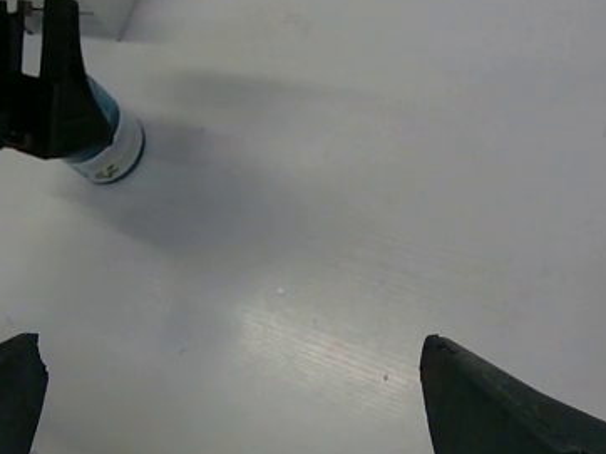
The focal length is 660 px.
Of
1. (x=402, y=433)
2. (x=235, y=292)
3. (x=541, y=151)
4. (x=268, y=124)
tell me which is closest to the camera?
(x=402, y=433)

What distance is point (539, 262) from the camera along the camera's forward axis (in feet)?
1.342

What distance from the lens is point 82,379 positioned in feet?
1.572

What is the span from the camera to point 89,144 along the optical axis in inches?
17.68

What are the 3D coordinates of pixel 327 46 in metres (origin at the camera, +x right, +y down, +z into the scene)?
(0.018, -0.139, 0.517)

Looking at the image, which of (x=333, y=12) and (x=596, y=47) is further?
(x=333, y=12)

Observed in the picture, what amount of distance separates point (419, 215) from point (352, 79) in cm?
12.2

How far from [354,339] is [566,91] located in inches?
8.35

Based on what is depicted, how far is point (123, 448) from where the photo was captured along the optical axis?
44.9cm

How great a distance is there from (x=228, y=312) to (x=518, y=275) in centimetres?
19.3

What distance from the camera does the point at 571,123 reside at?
0.435 metres

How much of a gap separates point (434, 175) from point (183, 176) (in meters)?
0.193

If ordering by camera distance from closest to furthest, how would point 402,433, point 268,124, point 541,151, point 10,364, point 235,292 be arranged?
point 10,364 < point 402,433 < point 541,151 < point 235,292 < point 268,124

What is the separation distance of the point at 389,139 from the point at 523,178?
94 mm

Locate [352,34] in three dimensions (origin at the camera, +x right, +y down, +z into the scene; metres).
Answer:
(0.037, -0.146, 0.513)

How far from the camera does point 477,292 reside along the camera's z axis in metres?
0.414

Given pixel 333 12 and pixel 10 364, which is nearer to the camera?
pixel 10 364

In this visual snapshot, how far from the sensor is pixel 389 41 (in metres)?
0.500

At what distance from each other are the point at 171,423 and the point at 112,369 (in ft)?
0.214

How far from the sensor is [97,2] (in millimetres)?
560

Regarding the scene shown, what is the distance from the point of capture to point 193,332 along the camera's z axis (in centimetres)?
46.5

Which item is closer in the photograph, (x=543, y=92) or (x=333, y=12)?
(x=543, y=92)

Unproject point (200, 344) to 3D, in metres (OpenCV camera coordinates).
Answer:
(-0.073, 0.083, 0.460)
